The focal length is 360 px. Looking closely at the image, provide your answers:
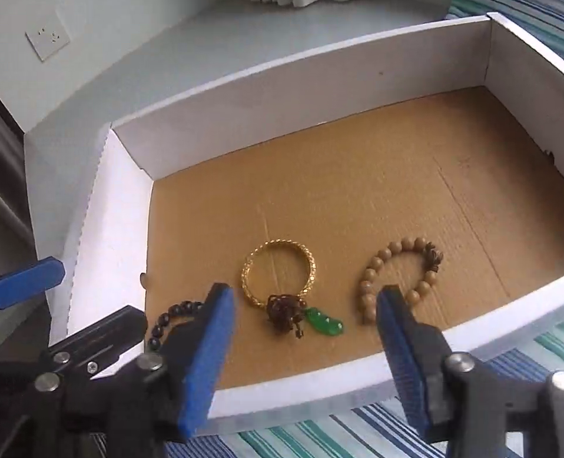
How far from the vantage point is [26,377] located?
100 millimetres

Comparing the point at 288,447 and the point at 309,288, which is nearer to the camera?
the point at 288,447

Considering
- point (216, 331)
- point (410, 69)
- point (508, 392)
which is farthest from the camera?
point (410, 69)

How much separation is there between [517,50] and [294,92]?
0.851 ft

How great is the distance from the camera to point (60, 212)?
0.486m

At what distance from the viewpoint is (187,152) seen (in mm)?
420

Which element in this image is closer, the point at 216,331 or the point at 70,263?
the point at 216,331

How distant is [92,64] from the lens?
2.436ft

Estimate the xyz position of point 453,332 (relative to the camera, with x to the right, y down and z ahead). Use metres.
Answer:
(0.086, 0.055, 0.164)

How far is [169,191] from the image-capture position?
1.396 ft

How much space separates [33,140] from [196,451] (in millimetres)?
760

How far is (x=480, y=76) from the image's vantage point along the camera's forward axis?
1.250 ft

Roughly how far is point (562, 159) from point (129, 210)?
46.4 centimetres

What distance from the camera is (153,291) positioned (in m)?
0.350

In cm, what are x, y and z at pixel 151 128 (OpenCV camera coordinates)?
(-14.9, -11.0, 37.9)

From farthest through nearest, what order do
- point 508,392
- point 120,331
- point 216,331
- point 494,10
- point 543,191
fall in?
point 494,10 → point 543,191 → point 120,331 → point 216,331 → point 508,392

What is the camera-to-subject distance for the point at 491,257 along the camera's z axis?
275 millimetres

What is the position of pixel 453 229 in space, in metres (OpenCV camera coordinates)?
(0.153, 0.003, 0.300)

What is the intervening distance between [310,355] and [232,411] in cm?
11.3

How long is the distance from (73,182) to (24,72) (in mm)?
419

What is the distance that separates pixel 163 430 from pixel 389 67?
0.401 metres

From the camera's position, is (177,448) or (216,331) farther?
(177,448)

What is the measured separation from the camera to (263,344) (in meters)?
0.289
